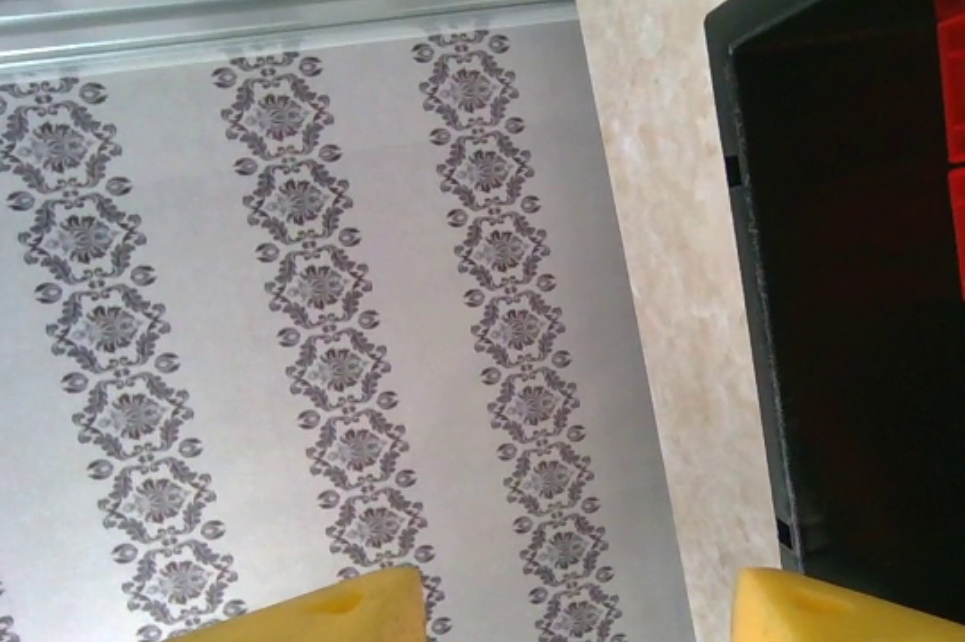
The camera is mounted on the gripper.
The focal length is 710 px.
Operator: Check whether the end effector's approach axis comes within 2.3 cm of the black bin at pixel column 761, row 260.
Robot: No.
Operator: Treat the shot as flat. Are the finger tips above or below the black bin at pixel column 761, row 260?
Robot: Below.
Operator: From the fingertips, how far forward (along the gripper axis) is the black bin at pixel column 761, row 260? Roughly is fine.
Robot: ~8 cm.
